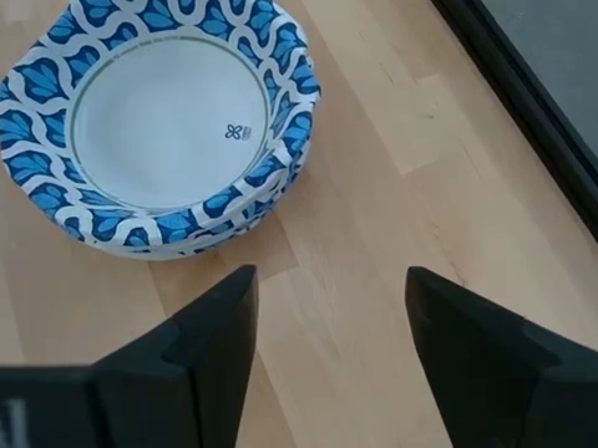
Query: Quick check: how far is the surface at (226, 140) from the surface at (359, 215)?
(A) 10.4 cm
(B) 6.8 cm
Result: (A)
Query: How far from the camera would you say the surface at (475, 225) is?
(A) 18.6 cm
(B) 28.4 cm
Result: (B)
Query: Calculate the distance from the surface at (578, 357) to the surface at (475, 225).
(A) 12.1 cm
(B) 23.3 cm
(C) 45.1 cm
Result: (B)
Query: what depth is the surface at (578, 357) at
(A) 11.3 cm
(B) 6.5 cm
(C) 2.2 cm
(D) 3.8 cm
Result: (B)
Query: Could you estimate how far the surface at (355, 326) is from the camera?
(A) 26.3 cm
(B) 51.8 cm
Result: (A)
